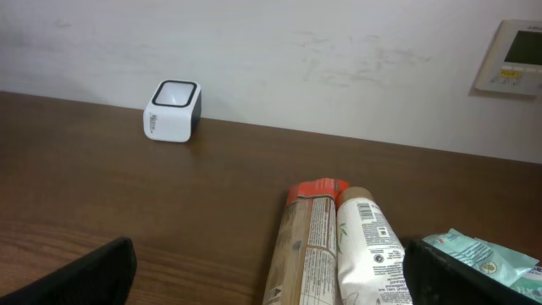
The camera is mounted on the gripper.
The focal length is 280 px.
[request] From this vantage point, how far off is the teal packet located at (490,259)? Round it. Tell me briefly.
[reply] Approximately 25 cm.
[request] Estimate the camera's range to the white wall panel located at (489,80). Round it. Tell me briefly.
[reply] I'd say 52 cm.
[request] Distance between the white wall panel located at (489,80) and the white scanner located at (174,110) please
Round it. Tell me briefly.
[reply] Estimated: 60 cm.
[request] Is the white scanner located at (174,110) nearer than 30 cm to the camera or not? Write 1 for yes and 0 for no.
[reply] 0
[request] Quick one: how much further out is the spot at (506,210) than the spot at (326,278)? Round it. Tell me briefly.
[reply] 20 cm behind.
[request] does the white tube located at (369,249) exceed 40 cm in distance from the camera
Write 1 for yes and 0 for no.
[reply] 0
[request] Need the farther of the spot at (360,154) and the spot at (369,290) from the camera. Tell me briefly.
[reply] It would be the spot at (360,154).
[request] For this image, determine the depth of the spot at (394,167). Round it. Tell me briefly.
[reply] That's 52 cm.
